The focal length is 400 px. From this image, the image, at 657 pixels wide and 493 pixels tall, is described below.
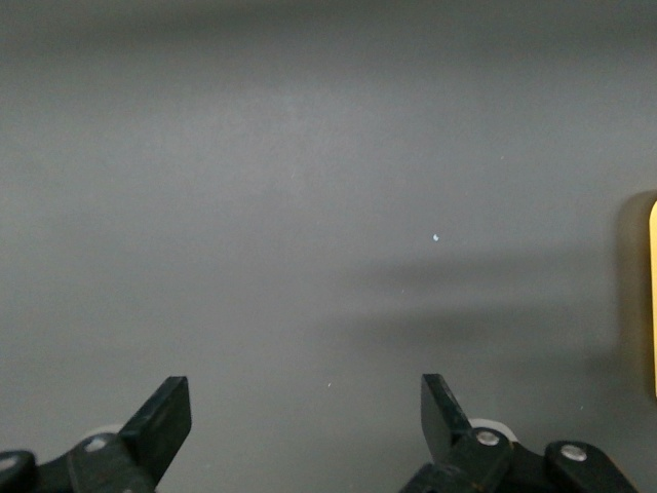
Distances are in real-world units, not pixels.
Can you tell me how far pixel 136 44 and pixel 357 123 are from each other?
273 millimetres

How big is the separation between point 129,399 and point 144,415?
47.6 centimetres

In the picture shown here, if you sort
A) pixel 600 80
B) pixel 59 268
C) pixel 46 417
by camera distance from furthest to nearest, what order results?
pixel 46 417, pixel 59 268, pixel 600 80

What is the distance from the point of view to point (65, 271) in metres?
0.506

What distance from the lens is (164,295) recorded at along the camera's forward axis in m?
0.498

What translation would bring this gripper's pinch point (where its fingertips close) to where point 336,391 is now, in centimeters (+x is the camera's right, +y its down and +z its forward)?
(1.6, 11.4, 33.3)

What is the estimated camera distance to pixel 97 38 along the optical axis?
1.508 ft

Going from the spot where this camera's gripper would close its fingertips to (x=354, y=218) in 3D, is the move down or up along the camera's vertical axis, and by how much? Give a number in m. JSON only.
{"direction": "up", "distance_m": 0.100}

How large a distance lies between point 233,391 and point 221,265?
165 millimetres

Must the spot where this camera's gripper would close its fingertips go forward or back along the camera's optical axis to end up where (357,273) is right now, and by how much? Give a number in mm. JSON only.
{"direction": "forward", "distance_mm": 309}

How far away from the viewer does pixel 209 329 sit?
1.639 feet

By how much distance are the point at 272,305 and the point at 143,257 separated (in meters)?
0.173

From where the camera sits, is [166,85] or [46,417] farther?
[46,417]

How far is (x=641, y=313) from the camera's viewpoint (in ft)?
1.482

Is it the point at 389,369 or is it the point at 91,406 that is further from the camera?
the point at 91,406

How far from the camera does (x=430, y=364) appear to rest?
48.2 centimetres

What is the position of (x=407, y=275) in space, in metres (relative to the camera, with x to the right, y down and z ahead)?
(0.088, 0.029, 0.468)

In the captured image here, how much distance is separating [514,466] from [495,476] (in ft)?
0.039

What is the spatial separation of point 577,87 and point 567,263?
19.1cm

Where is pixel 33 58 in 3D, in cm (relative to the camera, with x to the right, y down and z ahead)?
(-35.4, -22.9, 46.9)

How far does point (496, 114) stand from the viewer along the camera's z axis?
1.424ft

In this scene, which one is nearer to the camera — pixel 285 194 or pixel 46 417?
pixel 285 194

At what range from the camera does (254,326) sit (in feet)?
1.620

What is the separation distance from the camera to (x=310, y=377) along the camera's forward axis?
49.7 cm

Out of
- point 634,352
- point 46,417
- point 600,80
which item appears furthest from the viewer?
point 46,417

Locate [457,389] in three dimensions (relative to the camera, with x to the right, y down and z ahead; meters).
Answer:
(0.153, 0.169, 0.483)

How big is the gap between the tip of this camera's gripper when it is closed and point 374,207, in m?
0.322
